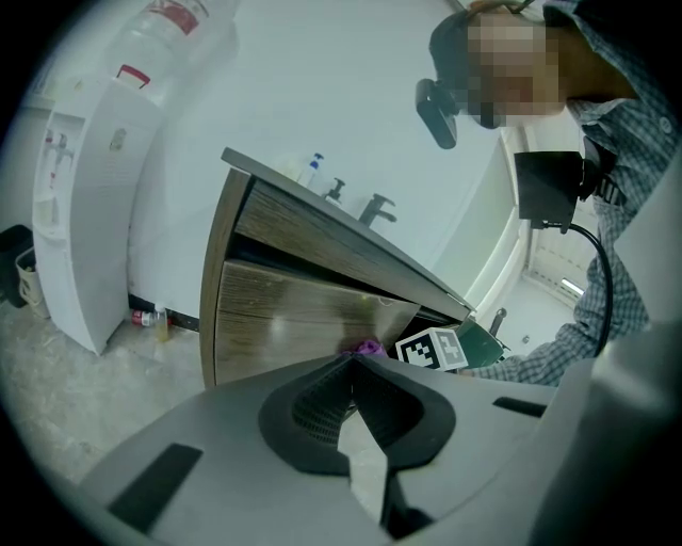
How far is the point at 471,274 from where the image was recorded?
5.760 feet

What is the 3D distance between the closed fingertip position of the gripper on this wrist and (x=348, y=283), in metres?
0.120

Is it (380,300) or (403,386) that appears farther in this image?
(380,300)

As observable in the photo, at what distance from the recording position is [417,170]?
686 millimetres

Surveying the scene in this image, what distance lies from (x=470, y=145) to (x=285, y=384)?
55.65 inches

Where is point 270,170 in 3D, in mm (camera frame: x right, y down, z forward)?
(-66, -89, 117)

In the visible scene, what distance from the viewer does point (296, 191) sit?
0.443 ft

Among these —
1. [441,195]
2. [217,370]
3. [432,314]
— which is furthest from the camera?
[441,195]

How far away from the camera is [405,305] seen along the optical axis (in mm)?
307

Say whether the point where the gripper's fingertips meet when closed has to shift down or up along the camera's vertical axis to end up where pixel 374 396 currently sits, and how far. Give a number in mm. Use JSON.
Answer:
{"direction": "down", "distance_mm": 18}

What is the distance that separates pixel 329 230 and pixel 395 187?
67.8 cm

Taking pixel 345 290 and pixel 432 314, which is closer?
pixel 345 290

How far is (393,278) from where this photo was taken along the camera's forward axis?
0.809 feet

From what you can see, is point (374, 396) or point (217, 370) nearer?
point (374, 396)

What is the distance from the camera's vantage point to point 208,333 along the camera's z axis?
0.157m

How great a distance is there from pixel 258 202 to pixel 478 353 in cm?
187.0

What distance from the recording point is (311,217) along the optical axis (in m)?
0.155

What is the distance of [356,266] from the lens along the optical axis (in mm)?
206

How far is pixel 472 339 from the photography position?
3.966 feet

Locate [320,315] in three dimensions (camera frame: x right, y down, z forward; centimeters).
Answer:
(-3.7, 5.9, 21.9)

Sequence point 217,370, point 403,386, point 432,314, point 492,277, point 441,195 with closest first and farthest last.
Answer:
point 403,386 < point 217,370 < point 432,314 < point 441,195 < point 492,277

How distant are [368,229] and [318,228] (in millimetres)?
60

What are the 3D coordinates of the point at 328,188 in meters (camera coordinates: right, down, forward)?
(-0.068, -0.329, 0.577)

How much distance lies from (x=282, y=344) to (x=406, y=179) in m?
0.829

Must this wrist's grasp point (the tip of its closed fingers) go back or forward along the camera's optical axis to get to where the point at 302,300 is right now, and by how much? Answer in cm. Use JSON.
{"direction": "forward", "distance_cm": 8.4}

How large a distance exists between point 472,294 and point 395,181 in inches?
93.92

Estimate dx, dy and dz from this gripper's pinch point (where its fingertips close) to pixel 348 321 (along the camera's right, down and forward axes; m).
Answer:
(-0.004, 0.024, 0.143)
